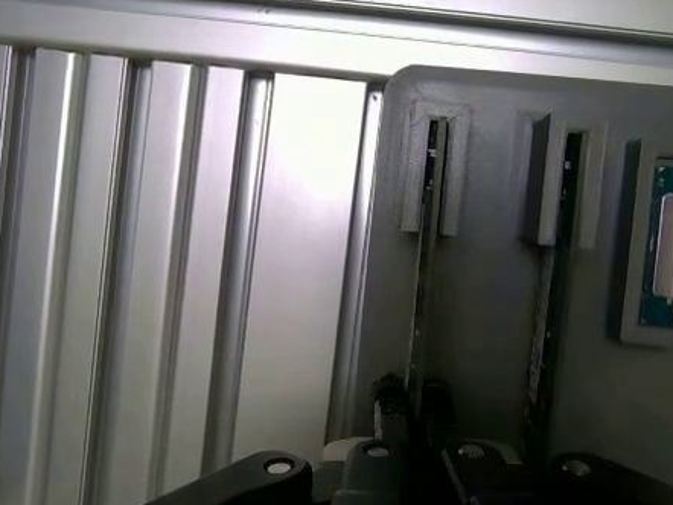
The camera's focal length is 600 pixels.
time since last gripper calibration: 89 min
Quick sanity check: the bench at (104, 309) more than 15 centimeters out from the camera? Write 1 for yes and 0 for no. 1
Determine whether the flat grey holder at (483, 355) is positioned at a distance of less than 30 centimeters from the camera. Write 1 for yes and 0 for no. 1
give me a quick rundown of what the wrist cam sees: A dark grey plate sits on a silver metal work surface. Two thin, dark boards stand on edge in grey slotted holders on the plate, and a green chip-like part in a grey frame is cut off at the right edge. Black gripper fingers come in from the bottom.
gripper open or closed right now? Nearly closed, fingertips close together
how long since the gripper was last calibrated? 89 min
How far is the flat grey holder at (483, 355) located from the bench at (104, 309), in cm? 12.3 centimeters.
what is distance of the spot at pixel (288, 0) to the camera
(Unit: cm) 18.7 centimeters.
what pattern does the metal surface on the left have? It has long parallel grooves running roughly up and down the image.
